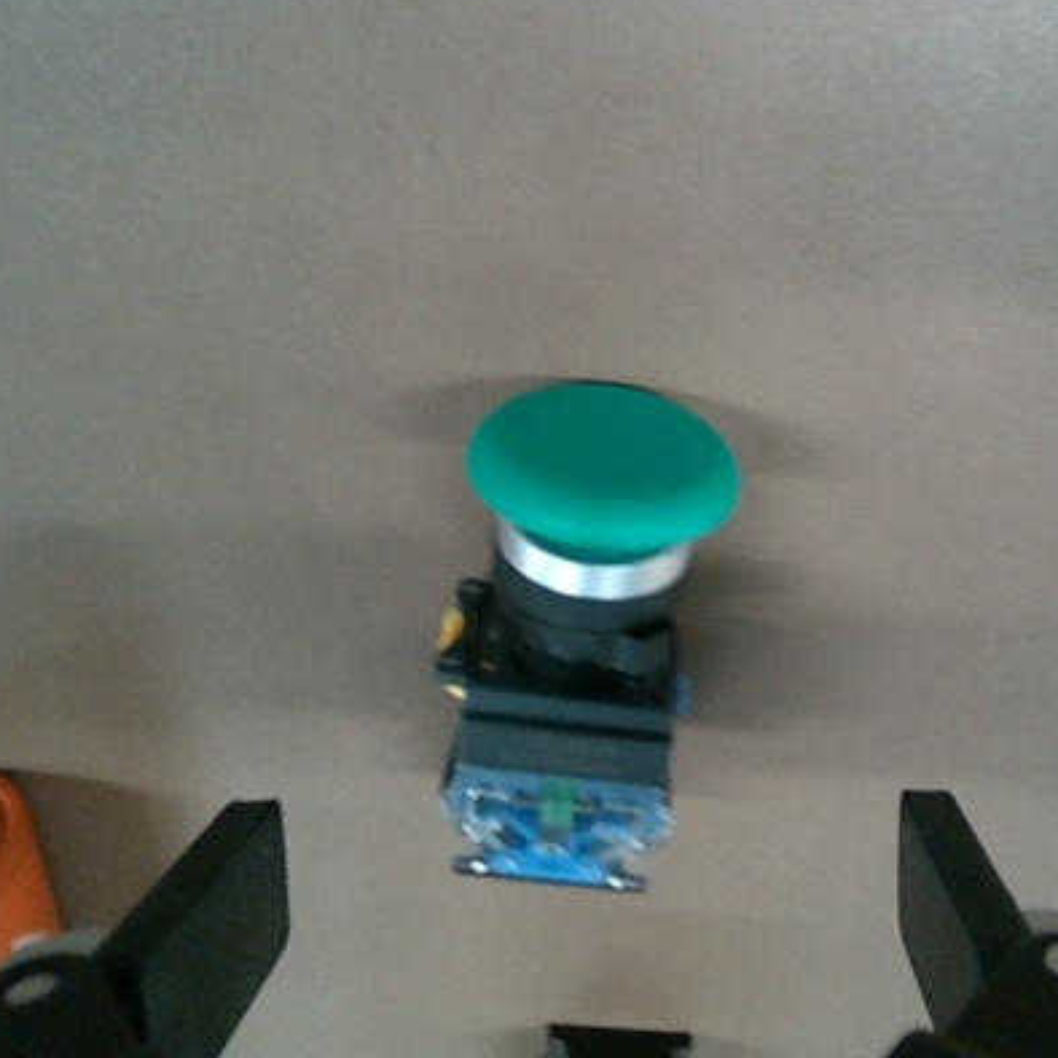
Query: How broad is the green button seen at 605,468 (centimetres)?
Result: 3.8 cm
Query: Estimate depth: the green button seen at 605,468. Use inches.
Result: 5.6 in
